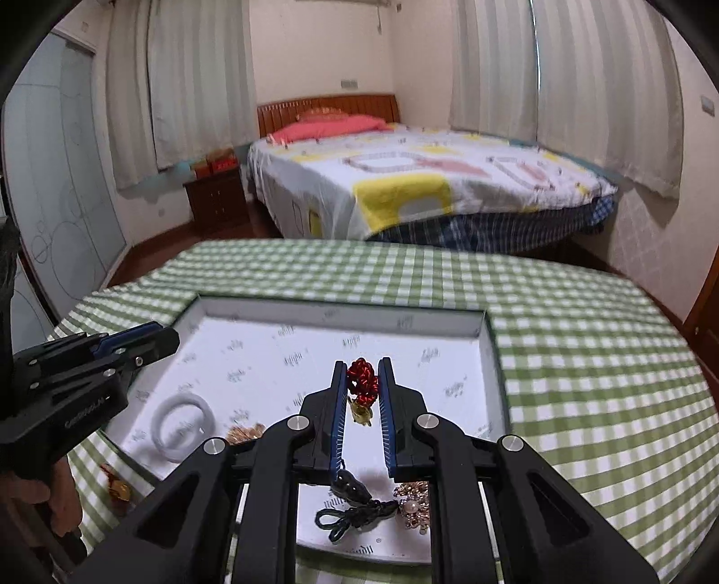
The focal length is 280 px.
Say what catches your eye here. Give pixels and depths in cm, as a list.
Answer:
- small gold charm (362, 413): 12.2 cm
- gold pearl brooch (413, 502): 13.6 cm
- red beaded ornament (362, 380): 12.0 cm

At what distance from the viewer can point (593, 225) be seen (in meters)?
0.92

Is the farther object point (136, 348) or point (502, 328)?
point (502, 328)

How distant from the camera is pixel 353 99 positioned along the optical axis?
2.11 metres

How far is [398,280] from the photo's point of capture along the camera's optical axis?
1.233ft

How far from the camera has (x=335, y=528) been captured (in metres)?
0.13

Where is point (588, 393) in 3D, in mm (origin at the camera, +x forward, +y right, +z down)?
(185, 214, 88)

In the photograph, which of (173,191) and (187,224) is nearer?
(173,191)

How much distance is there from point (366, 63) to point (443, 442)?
3051 mm

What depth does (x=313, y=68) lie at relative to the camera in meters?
1.82

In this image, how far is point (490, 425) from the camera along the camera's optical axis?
17.9cm

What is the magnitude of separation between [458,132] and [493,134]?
36.7 cm

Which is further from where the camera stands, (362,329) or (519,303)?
(519,303)

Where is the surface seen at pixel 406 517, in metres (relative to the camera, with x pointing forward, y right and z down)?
(0.133, 0.027, 0.137)

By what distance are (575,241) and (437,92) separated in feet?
5.38

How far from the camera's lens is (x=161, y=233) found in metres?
1.98

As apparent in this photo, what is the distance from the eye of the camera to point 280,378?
236 millimetres

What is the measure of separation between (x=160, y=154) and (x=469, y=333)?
2.46m
